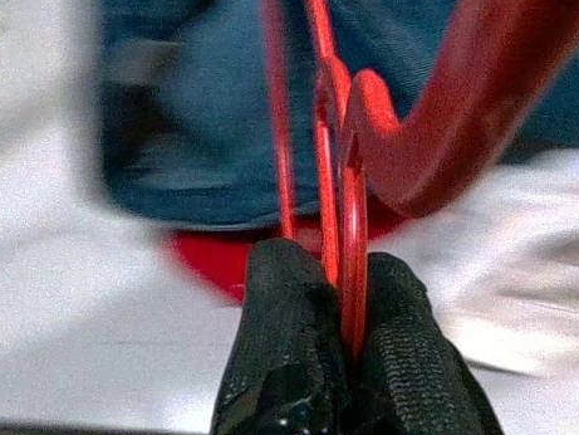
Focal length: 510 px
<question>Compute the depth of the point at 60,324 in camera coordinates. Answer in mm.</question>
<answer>258</answer>
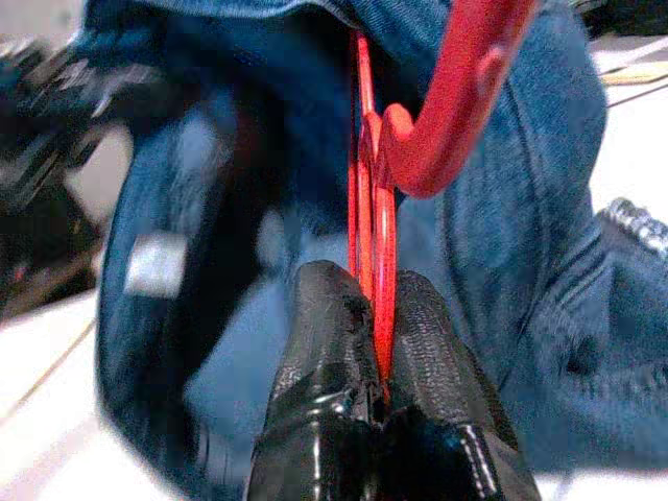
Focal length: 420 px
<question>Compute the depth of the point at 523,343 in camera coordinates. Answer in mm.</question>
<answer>154</answer>
